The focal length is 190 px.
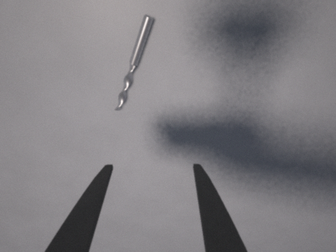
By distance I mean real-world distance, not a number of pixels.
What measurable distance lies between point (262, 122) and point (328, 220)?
246 millimetres

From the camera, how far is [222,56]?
0.584 ft

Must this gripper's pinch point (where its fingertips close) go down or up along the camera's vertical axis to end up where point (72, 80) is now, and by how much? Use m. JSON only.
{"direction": "up", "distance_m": 0.073}

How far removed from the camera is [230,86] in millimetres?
194

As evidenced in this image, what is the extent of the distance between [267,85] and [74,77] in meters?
0.194

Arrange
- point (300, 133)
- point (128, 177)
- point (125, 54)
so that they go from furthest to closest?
point (128, 177) → point (300, 133) → point (125, 54)

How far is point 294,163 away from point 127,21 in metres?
0.258

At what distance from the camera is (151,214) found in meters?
0.316

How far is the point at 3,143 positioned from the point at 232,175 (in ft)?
0.982

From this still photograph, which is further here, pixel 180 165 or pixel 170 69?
pixel 180 165

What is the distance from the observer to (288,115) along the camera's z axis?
210 mm

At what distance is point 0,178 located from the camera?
0.275 metres

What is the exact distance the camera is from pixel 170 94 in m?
0.199

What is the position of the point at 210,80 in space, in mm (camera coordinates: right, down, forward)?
(42, -45, 191)

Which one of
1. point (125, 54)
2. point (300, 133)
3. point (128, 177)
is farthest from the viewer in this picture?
point (128, 177)

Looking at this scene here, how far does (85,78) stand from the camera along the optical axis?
0.629ft

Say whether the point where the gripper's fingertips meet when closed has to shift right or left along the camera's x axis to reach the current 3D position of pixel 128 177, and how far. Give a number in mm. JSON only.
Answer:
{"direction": "left", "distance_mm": 46}

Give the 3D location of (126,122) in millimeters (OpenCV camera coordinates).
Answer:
(-47, -4, 219)

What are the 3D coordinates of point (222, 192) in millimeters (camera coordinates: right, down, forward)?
(80, 99, 283)

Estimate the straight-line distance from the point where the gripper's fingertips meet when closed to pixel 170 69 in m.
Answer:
0.099

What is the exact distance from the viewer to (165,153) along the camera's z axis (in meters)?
0.243

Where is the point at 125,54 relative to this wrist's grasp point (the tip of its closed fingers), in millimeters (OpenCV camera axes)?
(-29, -95, 47)

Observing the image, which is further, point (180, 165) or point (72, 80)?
point (180, 165)

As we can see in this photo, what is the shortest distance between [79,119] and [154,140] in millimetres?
90

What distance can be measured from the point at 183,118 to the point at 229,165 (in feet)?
0.312

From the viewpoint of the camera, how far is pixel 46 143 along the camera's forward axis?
23.9 cm
